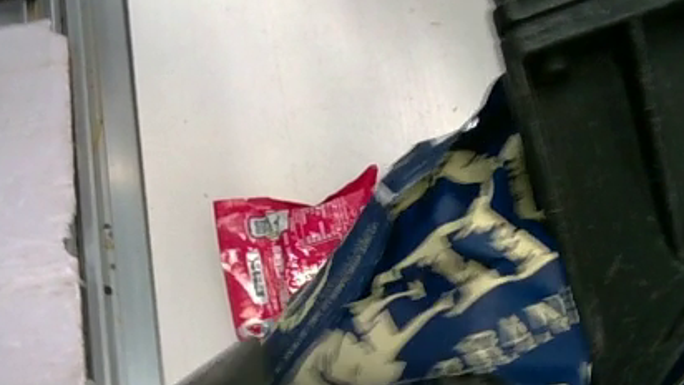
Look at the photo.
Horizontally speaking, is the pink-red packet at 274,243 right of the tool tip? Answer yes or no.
No
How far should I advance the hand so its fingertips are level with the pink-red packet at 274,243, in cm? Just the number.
17.8
